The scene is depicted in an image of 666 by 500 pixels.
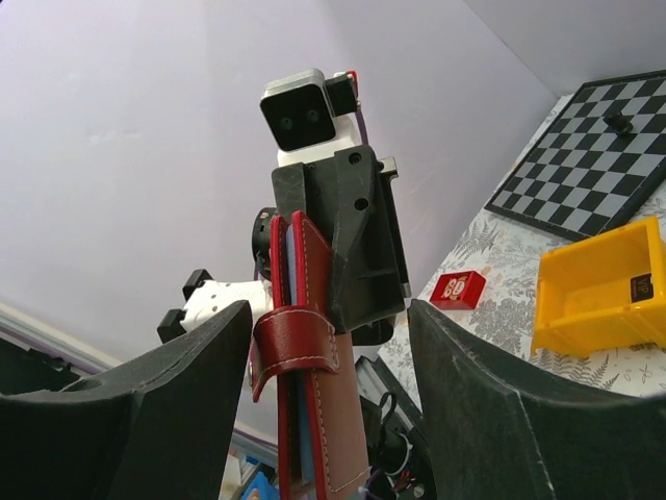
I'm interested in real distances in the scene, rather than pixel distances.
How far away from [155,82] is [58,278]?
1.385 feet

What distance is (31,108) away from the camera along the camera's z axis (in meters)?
0.729

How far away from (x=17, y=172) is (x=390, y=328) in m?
0.765

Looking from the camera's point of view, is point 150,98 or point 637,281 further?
point 150,98

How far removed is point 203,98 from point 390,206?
65.9 centimetres

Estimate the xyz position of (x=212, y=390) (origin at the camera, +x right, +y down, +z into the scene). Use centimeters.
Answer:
(-3.0, 3.4, 10.1)

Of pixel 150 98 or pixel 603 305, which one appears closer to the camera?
pixel 603 305

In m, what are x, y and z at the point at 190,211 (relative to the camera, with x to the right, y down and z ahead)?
(-0.286, -0.085, 0.817)

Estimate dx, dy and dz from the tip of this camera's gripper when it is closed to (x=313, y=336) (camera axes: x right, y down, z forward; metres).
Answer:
(-0.005, 0.009, -0.008)

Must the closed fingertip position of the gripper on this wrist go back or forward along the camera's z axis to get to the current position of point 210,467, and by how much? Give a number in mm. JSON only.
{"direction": "back", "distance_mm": 49}

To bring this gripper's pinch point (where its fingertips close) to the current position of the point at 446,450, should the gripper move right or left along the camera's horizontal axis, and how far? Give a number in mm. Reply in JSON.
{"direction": "right", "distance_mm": 30}

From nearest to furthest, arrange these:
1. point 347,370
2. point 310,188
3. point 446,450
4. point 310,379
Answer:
point 446,450 < point 310,379 < point 347,370 < point 310,188

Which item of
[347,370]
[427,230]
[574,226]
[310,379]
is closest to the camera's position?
[310,379]

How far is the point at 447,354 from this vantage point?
0.324 ft

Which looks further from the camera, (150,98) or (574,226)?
(150,98)

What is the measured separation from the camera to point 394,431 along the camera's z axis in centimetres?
66.4

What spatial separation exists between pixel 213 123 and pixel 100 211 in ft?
0.911

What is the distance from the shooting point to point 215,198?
822 mm

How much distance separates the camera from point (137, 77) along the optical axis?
2.474 feet

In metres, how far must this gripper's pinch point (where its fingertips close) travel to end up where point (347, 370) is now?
0.033

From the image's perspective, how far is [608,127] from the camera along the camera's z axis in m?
0.682

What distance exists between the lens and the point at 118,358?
843 mm

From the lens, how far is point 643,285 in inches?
19.15

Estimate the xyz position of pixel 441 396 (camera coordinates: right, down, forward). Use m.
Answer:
(0.028, 0.037, 0.105)

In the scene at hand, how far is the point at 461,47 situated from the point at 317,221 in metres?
0.799

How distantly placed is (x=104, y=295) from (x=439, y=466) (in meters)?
0.857

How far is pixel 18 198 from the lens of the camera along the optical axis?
750 mm
